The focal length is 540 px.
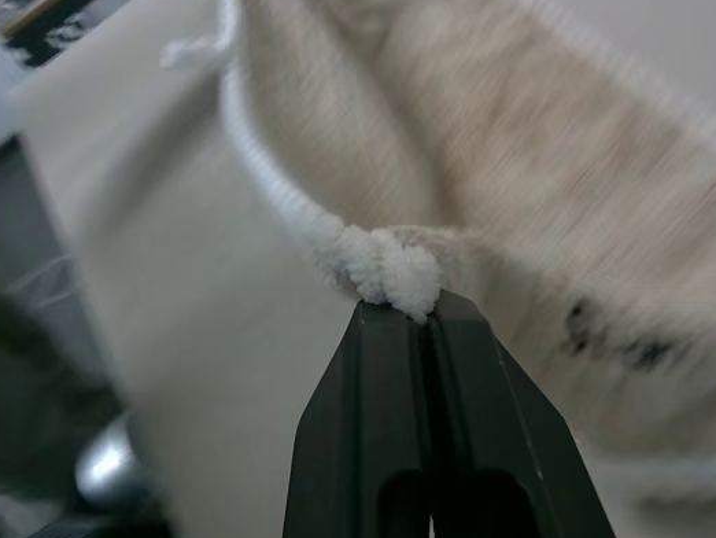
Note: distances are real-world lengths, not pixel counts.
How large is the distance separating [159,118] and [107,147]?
42mm

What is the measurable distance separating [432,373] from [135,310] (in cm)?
22.4

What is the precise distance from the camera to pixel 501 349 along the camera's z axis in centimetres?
7.5

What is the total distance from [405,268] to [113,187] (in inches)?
11.61

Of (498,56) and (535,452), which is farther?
(498,56)

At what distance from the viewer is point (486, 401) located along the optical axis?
0.066 m

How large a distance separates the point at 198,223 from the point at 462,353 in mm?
229

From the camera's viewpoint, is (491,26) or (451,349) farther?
(491,26)

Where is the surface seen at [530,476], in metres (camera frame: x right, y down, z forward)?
(0.019, 0.022, 0.059)

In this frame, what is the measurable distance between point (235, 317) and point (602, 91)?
182 mm

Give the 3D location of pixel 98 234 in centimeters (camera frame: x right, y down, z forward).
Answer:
(-14.9, -2.0, 30.6)

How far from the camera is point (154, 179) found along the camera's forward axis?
315mm

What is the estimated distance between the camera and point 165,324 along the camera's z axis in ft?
0.821

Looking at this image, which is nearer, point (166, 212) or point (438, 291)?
point (438, 291)

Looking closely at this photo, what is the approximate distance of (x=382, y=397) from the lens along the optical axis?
0.065m

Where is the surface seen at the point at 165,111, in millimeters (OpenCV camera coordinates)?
(-127, -103, 349)

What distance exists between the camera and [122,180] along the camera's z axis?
12.89 inches

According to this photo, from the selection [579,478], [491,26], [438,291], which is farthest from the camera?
[491,26]

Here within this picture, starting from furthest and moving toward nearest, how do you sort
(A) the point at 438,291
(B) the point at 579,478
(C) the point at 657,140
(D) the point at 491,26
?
(D) the point at 491,26
(C) the point at 657,140
(A) the point at 438,291
(B) the point at 579,478

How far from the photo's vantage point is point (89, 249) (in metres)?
0.302

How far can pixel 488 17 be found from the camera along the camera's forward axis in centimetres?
27.7

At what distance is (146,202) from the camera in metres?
0.305

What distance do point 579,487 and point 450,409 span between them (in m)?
0.016
